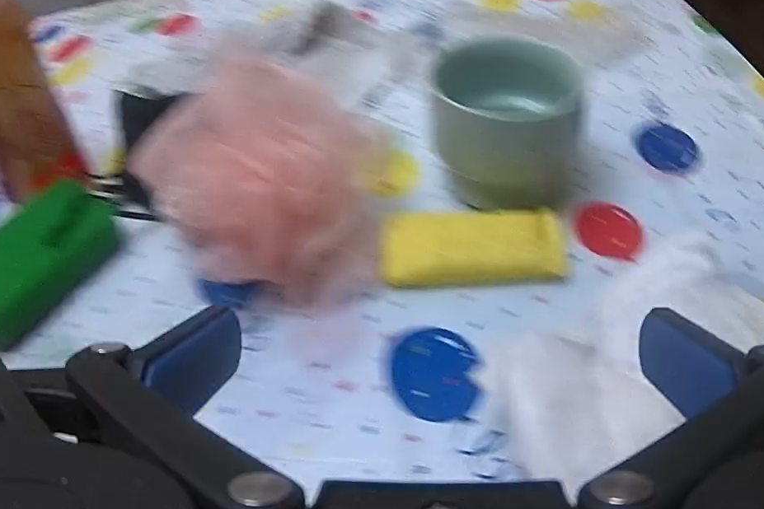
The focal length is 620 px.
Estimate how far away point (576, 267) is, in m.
0.314
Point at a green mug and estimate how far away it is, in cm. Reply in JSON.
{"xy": [496, 140], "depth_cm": 30.4}
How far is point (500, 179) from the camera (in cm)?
32.1
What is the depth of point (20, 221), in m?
0.309
